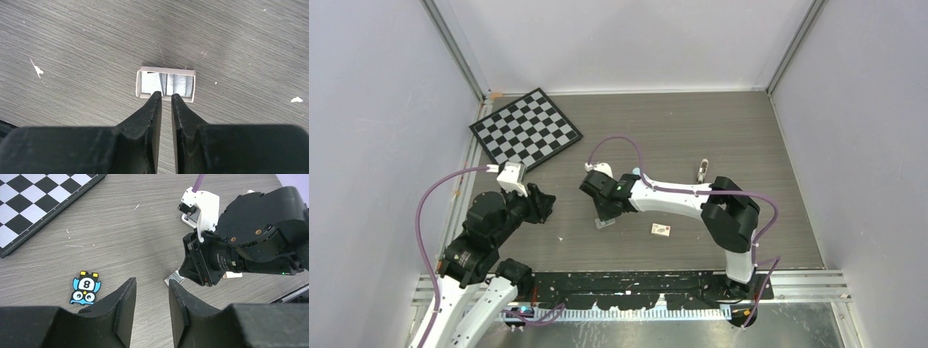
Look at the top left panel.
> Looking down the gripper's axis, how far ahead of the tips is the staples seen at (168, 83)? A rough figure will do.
~3 centimetres
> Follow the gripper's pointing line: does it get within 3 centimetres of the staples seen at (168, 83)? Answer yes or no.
yes
